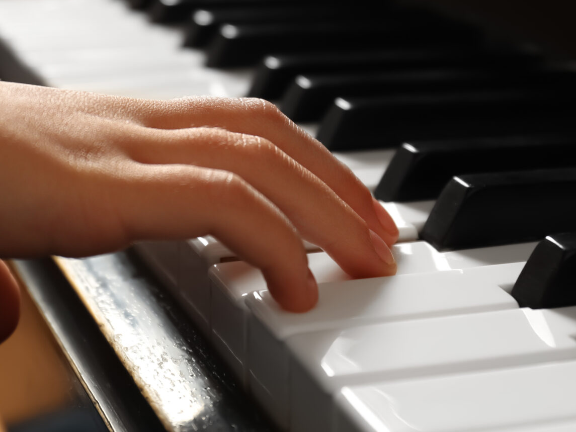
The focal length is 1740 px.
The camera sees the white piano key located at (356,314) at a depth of 328 millimetres.
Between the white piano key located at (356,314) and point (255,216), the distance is 27 millimetres.
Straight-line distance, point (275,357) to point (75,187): 54 millimetres.
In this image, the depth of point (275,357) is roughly 321 millimetres.
